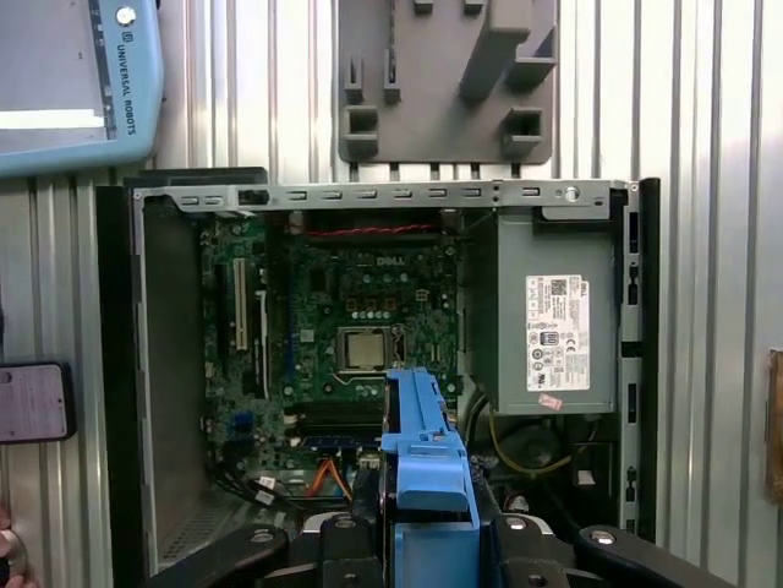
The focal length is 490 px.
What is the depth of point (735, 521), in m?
0.493
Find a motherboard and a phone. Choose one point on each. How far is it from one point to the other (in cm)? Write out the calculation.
Motherboard: pixel (313, 311), depth ≈ 46.5 cm
Phone: pixel (37, 392), depth ≈ 46.9 cm
Gap in the image plane ≈ 28.4 cm
Depth gap = 46.9 - 46.5 = 0.4 cm
Distance = √(gap in the image plane² + depth gap²) = √(28.4² + 0.4²) = 28.4 cm
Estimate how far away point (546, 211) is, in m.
0.310
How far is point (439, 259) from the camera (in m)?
0.463
